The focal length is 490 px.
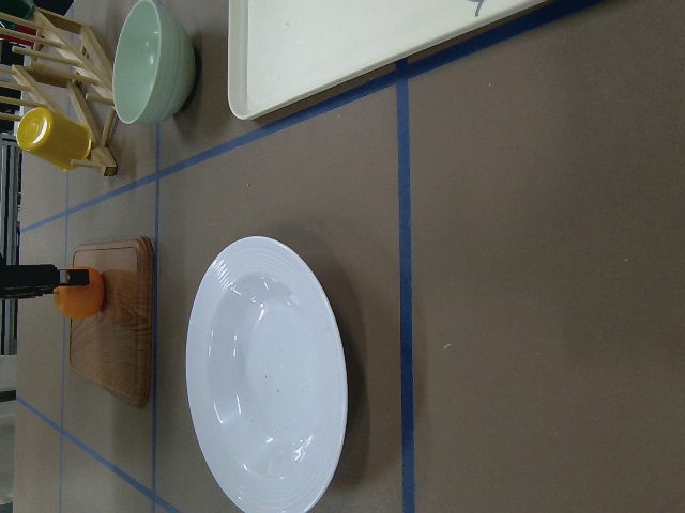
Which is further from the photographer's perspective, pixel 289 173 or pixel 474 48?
pixel 289 173

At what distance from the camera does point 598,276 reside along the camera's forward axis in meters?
0.24

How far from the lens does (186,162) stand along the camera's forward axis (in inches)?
22.33

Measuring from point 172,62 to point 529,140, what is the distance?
15.18 inches

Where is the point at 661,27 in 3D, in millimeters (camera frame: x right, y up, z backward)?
(148, 105, -227)

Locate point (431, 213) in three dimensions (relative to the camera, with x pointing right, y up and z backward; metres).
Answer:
(0.057, 0.027, -0.317)

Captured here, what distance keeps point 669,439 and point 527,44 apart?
21.2 centimetres

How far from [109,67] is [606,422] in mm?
787

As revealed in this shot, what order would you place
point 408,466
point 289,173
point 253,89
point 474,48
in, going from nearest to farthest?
point 474,48
point 408,466
point 289,173
point 253,89

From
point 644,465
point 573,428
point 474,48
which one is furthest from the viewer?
point 474,48

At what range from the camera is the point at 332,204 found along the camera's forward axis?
15.17 inches

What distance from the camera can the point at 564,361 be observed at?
0.26 metres

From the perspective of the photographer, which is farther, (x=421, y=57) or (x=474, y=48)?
(x=421, y=57)

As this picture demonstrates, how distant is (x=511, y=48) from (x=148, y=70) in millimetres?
464

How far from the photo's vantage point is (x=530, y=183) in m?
0.27

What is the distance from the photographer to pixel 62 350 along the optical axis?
0.90 meters

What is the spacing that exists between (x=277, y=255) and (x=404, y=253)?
102 millimetres

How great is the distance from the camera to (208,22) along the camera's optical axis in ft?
1.77

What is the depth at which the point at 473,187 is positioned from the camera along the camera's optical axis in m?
0.30

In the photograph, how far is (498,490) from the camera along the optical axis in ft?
0.92

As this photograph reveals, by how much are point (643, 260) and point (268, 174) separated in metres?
0.31

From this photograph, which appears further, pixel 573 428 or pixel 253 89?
pixel 253 89

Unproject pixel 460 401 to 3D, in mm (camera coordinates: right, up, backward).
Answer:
(71, -89, -298)
